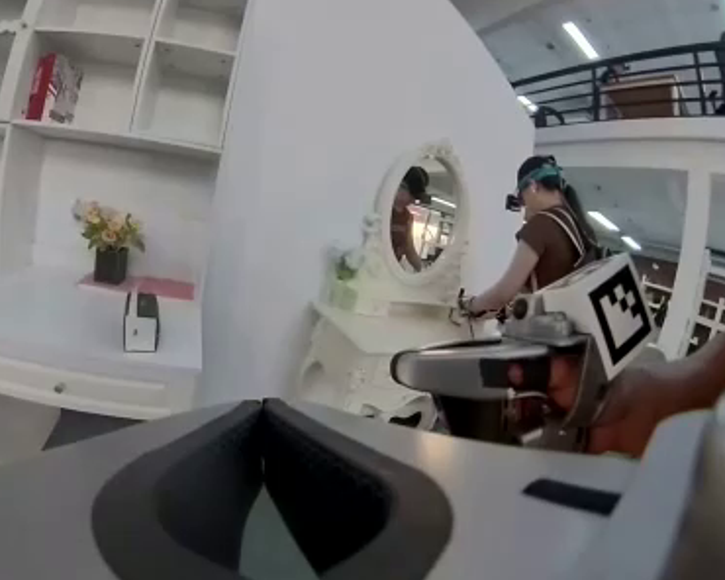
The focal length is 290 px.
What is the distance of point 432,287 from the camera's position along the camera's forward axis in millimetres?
1608

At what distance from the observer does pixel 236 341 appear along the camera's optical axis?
1197 millimetres

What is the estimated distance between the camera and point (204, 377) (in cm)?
116.2

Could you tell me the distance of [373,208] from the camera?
136.9 centimetres

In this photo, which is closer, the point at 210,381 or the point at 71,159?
the point at 71,159

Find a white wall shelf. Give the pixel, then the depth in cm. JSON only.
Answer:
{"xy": [114, 63], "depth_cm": 63.3}

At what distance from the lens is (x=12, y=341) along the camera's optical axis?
1.091 feet

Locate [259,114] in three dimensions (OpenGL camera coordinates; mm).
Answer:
(-364, 688, -982)

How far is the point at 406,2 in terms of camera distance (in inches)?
46.31

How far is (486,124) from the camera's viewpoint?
64.18 inches

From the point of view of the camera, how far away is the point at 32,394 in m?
0.369

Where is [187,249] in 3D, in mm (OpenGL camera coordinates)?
(-668, 152, -993)

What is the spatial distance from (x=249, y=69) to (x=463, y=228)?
130.9 cm

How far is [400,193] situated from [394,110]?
39.1 centimetres

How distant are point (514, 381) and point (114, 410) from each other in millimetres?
735

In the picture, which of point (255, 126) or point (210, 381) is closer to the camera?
point (255, 126)

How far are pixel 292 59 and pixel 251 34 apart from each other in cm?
19.9

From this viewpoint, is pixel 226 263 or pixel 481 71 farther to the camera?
pixel 481 71
